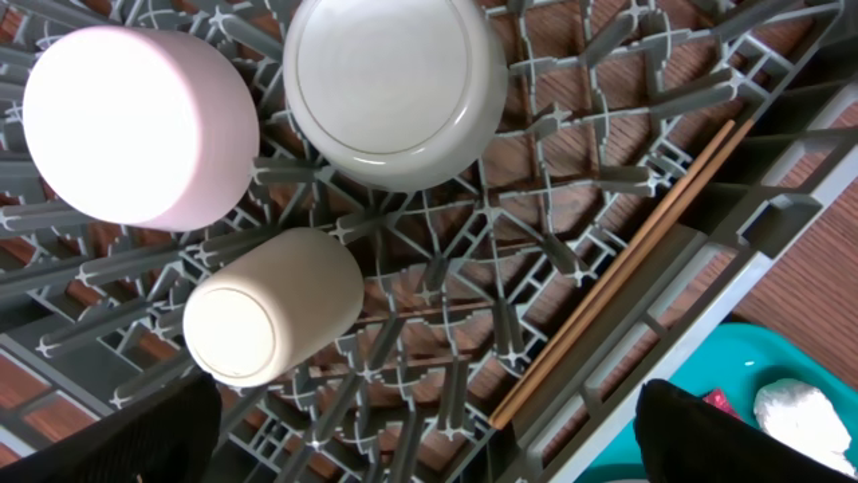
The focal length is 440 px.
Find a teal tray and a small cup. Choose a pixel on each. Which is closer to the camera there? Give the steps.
Teal tray: pixel (746, 357), depth ~ 29.3 cm
Small cup: pixel (278, 303), depth ~ 20.2 cm
Compare the depths: 20.2 < 29.3
Answer: small cup
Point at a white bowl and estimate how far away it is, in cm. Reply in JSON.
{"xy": [394, 65], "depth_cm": 19.8}
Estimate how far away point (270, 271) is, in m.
0.216
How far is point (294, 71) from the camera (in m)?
0.204
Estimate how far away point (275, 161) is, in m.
0.246
